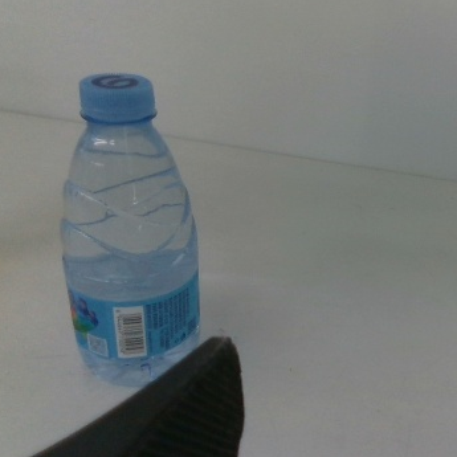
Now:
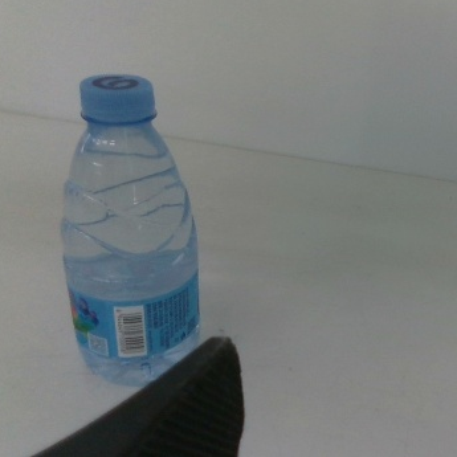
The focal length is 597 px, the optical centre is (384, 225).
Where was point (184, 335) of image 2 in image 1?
[184, 336]
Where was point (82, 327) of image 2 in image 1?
[82, 328]
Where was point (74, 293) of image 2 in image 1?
[74, 294]
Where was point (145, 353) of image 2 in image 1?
[144, 353]
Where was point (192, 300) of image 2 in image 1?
[192, 300]
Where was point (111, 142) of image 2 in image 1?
[111, 141]
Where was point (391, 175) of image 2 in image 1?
[392, 174]
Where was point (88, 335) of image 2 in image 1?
[87, 336]
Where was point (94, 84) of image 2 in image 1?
[94, 83]
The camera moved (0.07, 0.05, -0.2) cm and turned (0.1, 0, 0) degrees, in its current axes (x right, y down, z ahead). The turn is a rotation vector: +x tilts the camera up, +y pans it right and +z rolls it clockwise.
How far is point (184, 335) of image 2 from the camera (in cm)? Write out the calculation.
Match in image 1: (184, 336)
Lens distortion: small
With the camera's turn undone = (184, 336) rotated by (-0.1, 0, 0) degrees = (184, 337)
Shift in y = 337 - 335 = 2 px, too small to triangulate
Depth ≈ 33.9 cm
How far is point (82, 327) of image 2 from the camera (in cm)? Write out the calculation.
Match in image 1: (82, 328)
Lens distortion: small
With the camera's turn undone = (82, 328) rotated by (-0.1, 0, 0) degrees = (82, 329)
Shift in y = 329 - 327 = 2 px, too small to triangulate
Depth ≈ 31.6 cm
